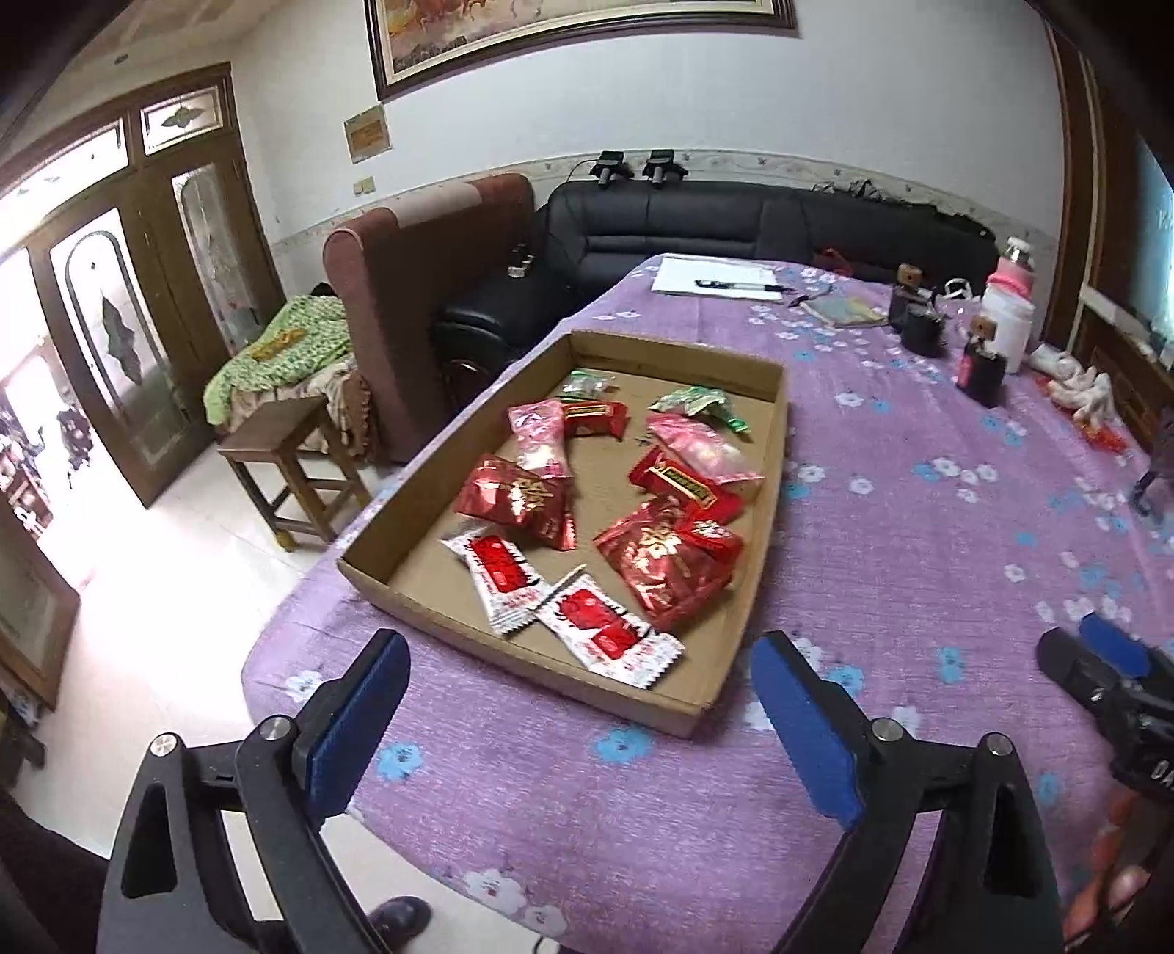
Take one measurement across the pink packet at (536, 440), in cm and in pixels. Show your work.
Real size ≈ 3.1 cm
Opposite edges: (518, 443), (563, 438)
Apparent size = √((563 − 518)² + (443 − 438)²) = 45 px
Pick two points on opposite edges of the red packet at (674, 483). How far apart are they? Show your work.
Real size ≈ 6.8 cm
Opposite edges: (639, 461), (732, 519)
Apparent size = √((732 − 639)² + (519 − 461)²) = 110 px
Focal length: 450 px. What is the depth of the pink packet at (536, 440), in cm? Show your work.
Depth = focal length × real size ÷ apparent size = 450 × 3.1 ÷ 45 = 31.0 cm
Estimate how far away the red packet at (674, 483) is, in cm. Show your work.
Depth = focal length × real size ÷ apparent size = 450 × 6.8 ÷ 110 = 27.8 cm
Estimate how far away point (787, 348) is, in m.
0.429
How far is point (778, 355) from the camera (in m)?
0.411
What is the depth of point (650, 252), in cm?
138.6
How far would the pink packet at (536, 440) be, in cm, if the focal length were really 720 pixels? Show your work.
Depth = focal length × real size ÷ apparent size = 720 × 3.1 ÷ 45 = 49.6 cm
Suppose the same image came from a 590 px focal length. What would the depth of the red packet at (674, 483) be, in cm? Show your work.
Depth = focal length × real size ÷ apparent size = 590 × 6.8 ÷ 110 = 36.5 cm
